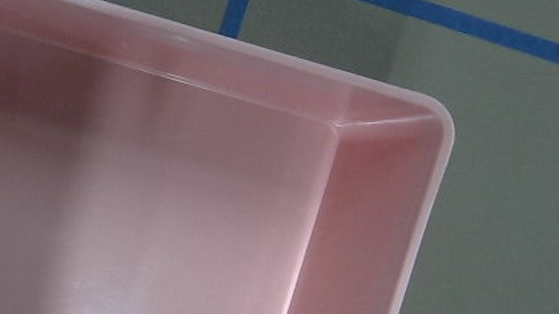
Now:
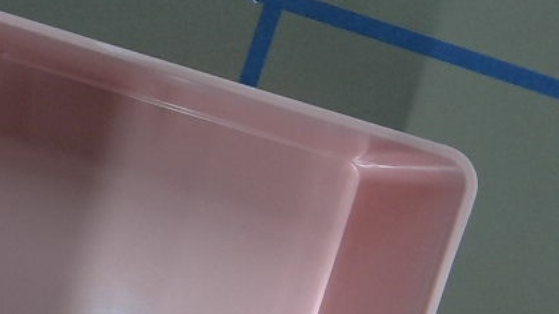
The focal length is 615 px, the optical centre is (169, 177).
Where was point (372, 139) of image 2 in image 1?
[351, 93]
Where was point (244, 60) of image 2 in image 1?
[221, 20]
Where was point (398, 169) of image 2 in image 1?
[376, 126]
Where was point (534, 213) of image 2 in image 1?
[515, 173]
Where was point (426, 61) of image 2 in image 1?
[406, 20]
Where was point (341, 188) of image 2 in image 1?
[320, 150]
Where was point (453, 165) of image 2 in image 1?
[430, 114]
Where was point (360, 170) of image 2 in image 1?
[339, 131]
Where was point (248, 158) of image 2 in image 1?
[225, 121]
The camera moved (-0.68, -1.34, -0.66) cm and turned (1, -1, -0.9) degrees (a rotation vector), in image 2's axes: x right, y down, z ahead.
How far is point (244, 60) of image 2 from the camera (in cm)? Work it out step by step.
Same point in image 1: (221, 20)
Lens distortion: small
With the camera's turn undone = (221, 20) rotated by (-1, 1, 0.9) degrees = (234, 32)
Shift in y = 32 - 60 = -28 px
Pixels from centre = 32 - 177 = -145 px
Depth = (focal length * move down - pixels from centre * move ahead) / shift = (615 * (-1.34) - (-145) * (-0.66)) / (-28) = (-824.1 - 95.7) / (-28) = -919.8 / (-28) = 32.9 cm
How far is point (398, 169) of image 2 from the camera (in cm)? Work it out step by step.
Same point in image 1: (376, 126)
Lens distortion: small
With the camera's turn undone = (376, 126) rotated by (-1, 1, 0.9) degrees = (388, 140)
Shift in y = 140 - 169 = -29 px
Pixels from centre = 140 - 177 = -37 px
Depth = (focal length * move down - pixels from centre * move ahead) / shift = (615 * (-1.34) - (-37) * (-0.66)) / (-29) = (-824.1 - 24.42) / (-29) = -848.52 / (-29) = 29.3 cm
